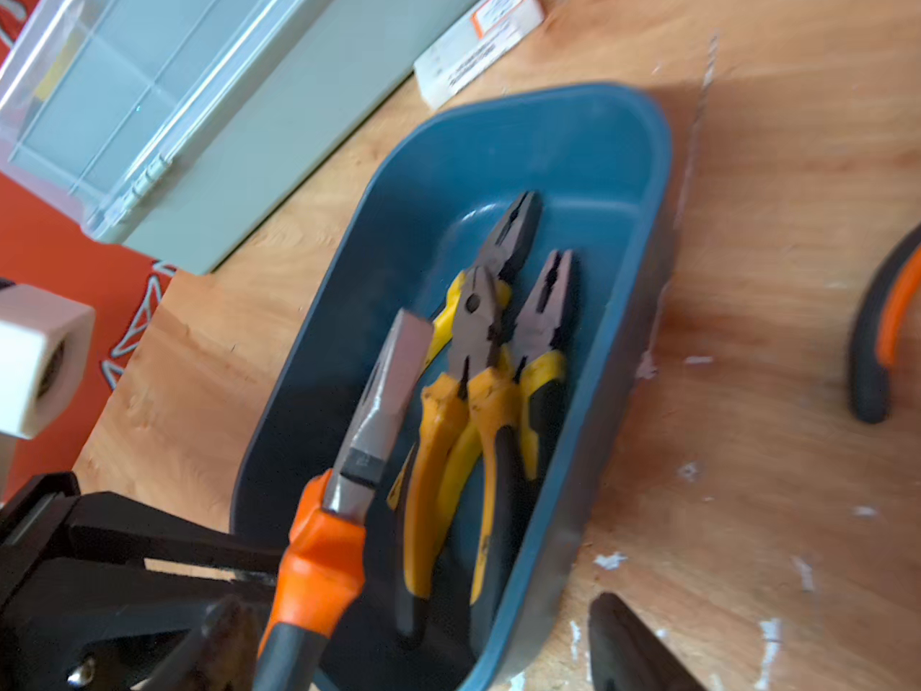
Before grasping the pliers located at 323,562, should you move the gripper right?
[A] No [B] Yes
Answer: A
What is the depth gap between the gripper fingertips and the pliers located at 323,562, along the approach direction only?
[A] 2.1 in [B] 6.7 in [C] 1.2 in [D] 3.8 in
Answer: C
